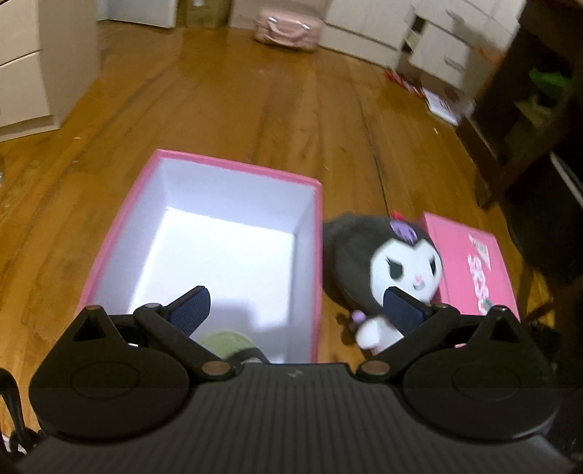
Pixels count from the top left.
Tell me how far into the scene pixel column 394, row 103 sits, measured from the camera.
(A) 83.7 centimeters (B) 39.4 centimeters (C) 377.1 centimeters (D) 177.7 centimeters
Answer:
A
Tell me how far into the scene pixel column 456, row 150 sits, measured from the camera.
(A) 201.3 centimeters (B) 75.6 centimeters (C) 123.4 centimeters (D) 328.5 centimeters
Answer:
B
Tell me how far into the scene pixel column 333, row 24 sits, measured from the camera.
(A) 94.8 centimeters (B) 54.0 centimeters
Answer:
A
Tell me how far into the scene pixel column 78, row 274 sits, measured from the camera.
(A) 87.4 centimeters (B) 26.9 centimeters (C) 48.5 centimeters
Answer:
B
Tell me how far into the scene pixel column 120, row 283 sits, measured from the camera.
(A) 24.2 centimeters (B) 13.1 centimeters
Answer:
A
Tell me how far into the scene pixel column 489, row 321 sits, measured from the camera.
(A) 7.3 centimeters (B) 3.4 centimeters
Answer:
A
